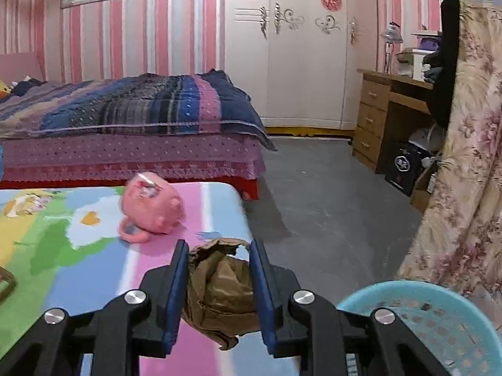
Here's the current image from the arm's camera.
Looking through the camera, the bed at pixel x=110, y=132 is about 107.6 cm away.
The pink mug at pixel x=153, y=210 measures 9.3 cm across.
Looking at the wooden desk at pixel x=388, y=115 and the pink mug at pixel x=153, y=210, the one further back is the wooden desk.
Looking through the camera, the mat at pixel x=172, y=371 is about 19.7 cm away.
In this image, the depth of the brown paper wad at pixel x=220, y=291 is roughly 11.9 cm.
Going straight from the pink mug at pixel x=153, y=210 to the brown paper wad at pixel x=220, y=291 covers 25.4 cm.
